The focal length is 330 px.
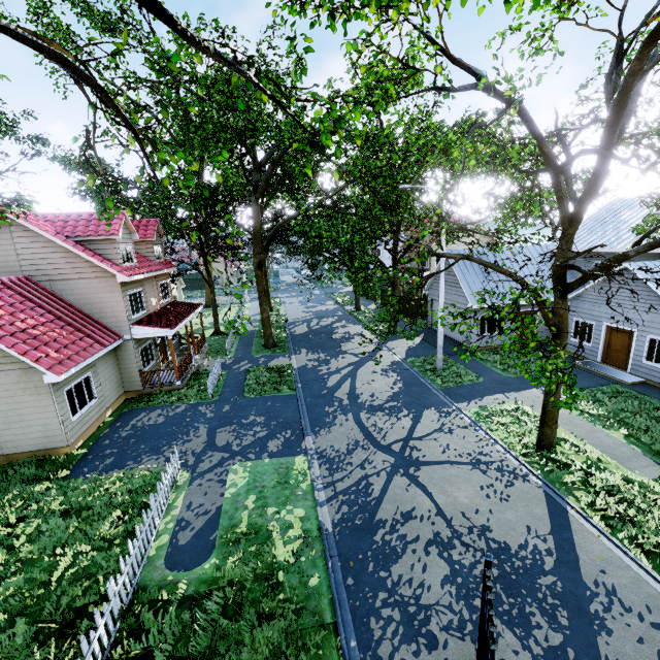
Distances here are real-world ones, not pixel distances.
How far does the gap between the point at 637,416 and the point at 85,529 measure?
773 inches

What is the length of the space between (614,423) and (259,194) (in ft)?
72.7

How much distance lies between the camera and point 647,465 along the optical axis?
10727 mm

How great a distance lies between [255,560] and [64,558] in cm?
470

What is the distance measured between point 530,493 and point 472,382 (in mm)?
7951

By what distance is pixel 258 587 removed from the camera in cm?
759

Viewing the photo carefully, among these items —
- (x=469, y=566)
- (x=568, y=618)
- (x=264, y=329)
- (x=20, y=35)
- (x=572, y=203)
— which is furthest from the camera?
(x=264, y=329)

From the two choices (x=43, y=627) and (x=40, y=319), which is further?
(x=40, y=319)

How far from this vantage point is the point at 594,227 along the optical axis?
2245 centimetres

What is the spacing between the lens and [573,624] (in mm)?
6551

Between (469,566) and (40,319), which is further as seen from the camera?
(40,319)

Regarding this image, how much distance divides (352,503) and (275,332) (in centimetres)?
2117

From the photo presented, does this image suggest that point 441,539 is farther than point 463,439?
No

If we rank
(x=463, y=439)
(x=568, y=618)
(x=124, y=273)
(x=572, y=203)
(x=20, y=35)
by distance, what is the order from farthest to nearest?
1. (x=124, y=273)
2. (x=463, y=439)
3. (x=572, y=203)
4. (x=568, y=618)
5. (x=20, y=35)

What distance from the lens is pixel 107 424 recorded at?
1520 centimetres

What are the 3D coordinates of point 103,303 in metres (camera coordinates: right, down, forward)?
(-11.14, -1.29, 16.23)

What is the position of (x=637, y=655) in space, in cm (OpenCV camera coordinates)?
(562, 594, 603)

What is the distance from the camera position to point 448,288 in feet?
77.5

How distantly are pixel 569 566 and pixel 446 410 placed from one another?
747 centimetres

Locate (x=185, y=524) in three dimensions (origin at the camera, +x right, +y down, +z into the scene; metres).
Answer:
(-4.11, 5.51, 9.35)

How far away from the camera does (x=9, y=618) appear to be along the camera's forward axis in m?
6.86

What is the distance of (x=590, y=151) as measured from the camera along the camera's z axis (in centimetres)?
755

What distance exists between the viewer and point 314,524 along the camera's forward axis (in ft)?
30.3
